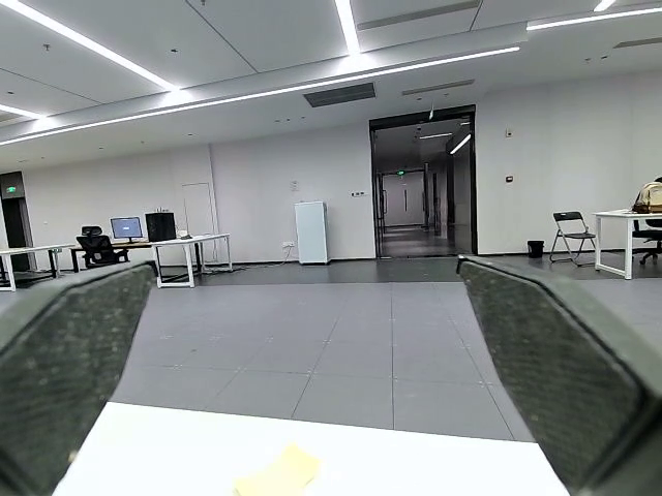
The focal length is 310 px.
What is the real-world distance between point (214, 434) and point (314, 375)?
1.44 m

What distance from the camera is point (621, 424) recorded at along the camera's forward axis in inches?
2.33

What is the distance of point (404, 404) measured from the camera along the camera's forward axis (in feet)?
4.75

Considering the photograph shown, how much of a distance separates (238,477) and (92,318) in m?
0.34

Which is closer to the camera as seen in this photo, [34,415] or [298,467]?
[34,415]

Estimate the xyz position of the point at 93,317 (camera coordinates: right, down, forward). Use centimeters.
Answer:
(-5.7, 1.4, 7.7)

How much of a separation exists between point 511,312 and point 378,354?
198.1cm

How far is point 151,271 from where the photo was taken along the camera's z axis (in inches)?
3.99

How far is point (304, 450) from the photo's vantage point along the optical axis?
0.37m

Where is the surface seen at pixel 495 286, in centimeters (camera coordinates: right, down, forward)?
(4.5, 0.7, 8.3)

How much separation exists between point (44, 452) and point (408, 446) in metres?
0.38

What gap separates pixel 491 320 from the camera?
8.6 cm

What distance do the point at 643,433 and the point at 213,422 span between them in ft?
1.57

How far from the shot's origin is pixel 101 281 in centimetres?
7.9

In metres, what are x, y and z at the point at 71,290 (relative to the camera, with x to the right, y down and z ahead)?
(-0.057, 0.007, 0.071)

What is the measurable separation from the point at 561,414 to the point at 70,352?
0.11 meters

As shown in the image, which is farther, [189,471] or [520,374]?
[189,471]

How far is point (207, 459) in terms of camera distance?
36.8 centimetres

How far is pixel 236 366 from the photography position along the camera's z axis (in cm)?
196.1

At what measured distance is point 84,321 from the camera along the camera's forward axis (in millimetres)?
74

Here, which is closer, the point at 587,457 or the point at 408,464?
the point at 587,457
